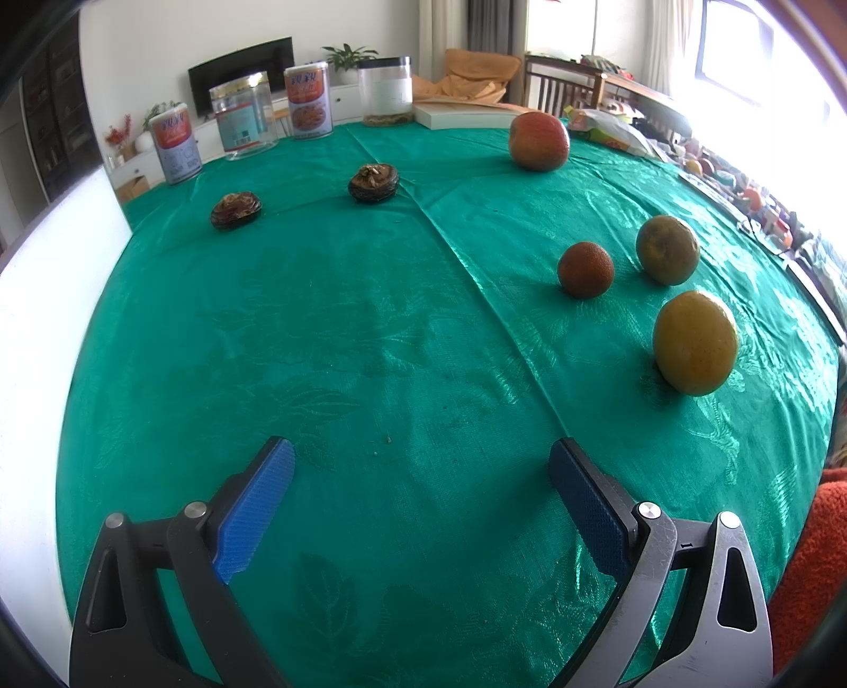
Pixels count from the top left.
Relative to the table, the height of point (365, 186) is 1.6 cm.
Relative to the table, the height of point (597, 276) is 1.9 cm.
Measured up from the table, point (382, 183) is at 1.7 cm.
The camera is 11.4 cm above the table.
